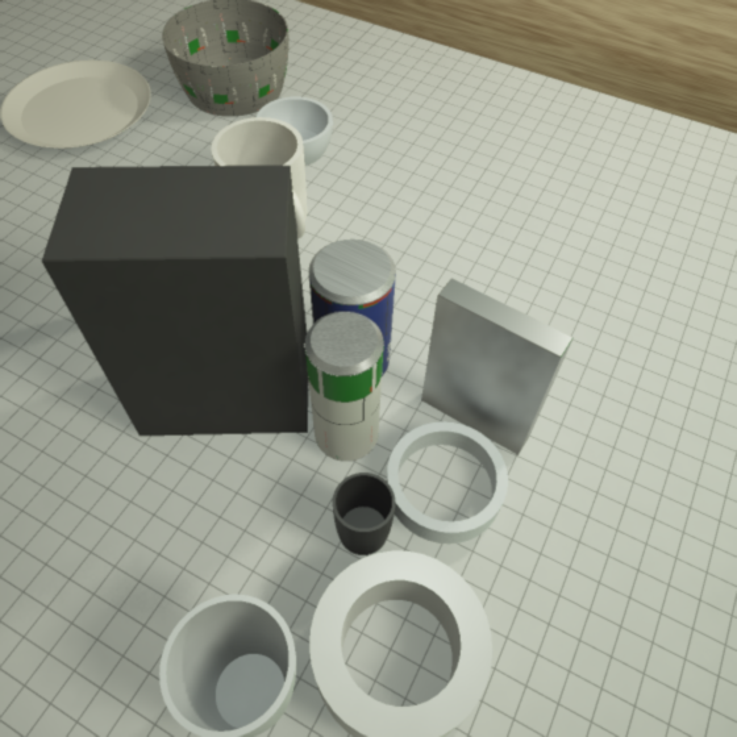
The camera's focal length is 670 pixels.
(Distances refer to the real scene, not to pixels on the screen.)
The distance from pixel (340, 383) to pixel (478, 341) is 10 cm.
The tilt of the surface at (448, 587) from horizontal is 0°.
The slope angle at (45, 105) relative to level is 0°.
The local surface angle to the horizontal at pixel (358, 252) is 0°.
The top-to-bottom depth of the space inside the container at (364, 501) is 5 cm.
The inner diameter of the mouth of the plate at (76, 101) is 17 cm.
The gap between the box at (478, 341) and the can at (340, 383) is 5 cm.
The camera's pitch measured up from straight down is 34°.
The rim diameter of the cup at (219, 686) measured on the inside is 7 cm.
